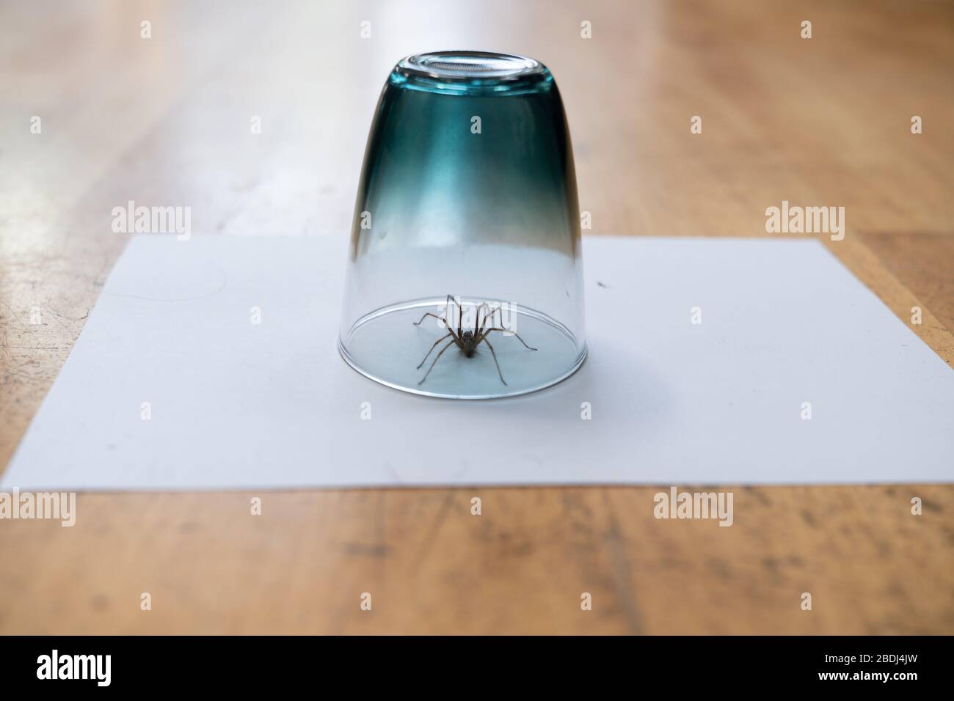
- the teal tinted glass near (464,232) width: 7.6 cm.
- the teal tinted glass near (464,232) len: 11.6 cm.
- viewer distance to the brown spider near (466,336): 54.7 cm.
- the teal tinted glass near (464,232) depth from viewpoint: 56.2 cm.
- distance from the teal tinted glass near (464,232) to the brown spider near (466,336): 3.9 cm.
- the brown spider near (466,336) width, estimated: 3.5 cm.
